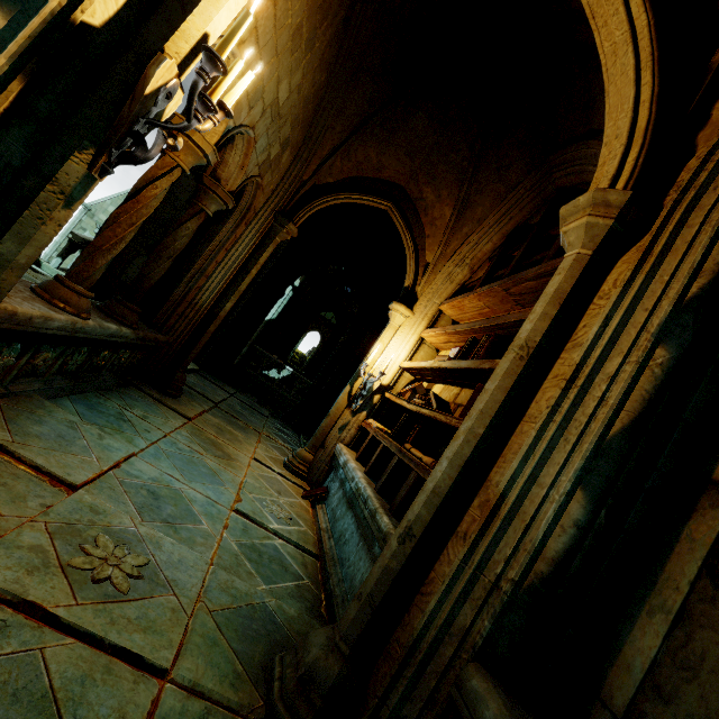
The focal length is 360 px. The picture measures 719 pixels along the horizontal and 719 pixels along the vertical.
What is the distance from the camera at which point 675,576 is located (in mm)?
1502

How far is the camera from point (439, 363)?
4.23m

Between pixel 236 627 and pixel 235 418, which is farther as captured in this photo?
pixel 235 418

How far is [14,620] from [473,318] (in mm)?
5244

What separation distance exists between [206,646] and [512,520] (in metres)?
1.66

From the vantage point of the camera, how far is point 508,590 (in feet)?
5.17

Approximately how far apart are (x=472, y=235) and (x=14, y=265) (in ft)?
17.4

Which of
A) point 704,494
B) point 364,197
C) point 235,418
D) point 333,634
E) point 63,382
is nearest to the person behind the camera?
point 704,494

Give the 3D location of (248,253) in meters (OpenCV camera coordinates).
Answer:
(-1.68, -1.61, 5.47)

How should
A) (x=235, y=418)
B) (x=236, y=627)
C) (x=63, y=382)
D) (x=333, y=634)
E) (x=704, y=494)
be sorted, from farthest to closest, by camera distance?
(x=235, y=418) → (x=63, y=382) → (x=236, y=627) → (x=333, y=634) → (x=704, y=494)

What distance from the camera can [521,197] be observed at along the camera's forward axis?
487 centimetres

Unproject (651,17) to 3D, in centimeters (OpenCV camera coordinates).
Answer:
(168, -197, 207)

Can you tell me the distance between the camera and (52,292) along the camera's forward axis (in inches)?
110

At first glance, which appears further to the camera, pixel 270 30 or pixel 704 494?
pixel 270 30

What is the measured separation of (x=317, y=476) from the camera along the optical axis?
18.1 feet

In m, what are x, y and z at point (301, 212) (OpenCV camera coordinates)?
(-0.93, -2.35, 5.75)

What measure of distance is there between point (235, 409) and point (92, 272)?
4.83 meters

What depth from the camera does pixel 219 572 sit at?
2416 millimetres

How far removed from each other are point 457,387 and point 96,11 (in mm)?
4191

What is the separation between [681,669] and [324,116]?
6.12m

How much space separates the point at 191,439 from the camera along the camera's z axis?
439cm

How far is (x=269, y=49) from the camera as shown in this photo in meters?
3.06

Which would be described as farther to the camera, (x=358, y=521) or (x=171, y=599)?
(x=358, y=521)
